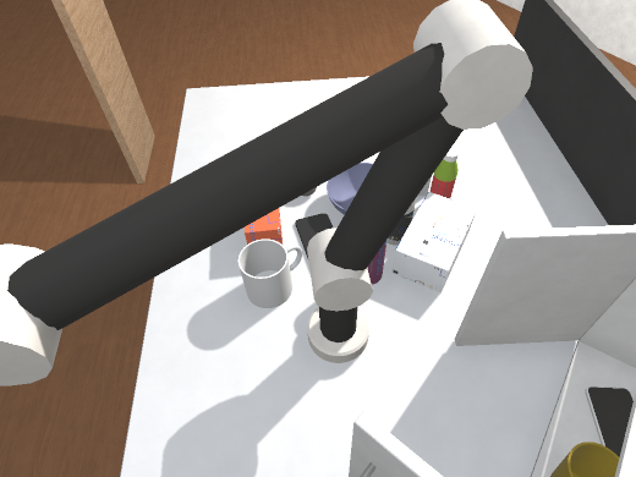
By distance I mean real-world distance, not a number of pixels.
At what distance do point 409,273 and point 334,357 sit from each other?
0.22 meters

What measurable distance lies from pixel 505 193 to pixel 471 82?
689 mm

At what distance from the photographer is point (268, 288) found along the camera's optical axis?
78.1 cm

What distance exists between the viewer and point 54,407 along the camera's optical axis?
1491 mm

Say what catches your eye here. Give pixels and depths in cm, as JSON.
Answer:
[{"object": "mug", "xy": [266, 264], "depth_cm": 86.7}, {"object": "bottle", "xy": [445, 175], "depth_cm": 90.1}, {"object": "cup", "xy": [587, 473], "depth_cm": 60.5}, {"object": "box", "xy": [433, 241], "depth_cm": 83.0}]

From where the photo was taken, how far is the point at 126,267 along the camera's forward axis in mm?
360

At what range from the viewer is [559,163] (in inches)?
41.87

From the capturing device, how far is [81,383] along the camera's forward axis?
1.54 m

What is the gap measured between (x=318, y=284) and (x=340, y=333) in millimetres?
159

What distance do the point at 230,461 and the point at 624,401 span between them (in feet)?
2.01

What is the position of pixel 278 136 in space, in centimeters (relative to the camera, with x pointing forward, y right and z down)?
(37.6, -3.3, -8.4)

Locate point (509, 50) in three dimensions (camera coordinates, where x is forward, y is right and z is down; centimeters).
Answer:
(36.3, 15.4, -15.0)

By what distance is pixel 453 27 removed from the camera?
39.0 centimetres

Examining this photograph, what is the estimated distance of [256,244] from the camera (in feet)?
2.67

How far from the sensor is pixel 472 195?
1004 millimetres
